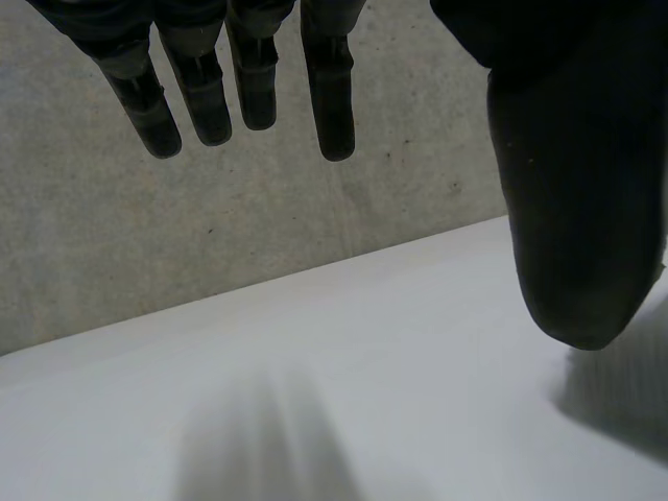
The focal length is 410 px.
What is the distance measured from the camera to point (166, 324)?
551 millimetres

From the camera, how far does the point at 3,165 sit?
541 mm

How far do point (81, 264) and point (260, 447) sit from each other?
43.8cm

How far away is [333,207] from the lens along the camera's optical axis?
66.6cm

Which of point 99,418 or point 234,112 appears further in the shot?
point 234,112

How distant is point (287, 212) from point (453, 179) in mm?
296

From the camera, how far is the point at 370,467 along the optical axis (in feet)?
0.878

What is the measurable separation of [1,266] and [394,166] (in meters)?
0.594

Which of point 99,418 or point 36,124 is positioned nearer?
point 99,418

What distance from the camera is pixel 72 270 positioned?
58.3 cm

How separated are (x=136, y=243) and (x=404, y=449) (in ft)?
1.615

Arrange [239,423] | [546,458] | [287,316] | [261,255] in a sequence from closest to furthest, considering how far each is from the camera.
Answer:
[546,458], [239,423], [287,316], [261,255]

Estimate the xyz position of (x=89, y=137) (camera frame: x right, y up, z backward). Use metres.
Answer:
(-0.340, 0.162, -0.562)

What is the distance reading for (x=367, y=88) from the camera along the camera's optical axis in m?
0.650

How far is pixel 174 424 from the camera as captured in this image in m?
0.339

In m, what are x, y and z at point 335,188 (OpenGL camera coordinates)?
(0.001, 0.106, -0.662)

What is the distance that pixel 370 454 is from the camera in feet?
0.914

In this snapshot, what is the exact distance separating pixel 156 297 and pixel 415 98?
0.520 meters

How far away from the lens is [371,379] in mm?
355

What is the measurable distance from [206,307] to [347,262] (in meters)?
0.224

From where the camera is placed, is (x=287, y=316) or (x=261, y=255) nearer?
(x=287, y=316)

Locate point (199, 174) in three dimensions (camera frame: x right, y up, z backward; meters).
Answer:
(-0.200, 0.118, -0.606)

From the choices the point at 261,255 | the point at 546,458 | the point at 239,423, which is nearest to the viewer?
the point at 546,458
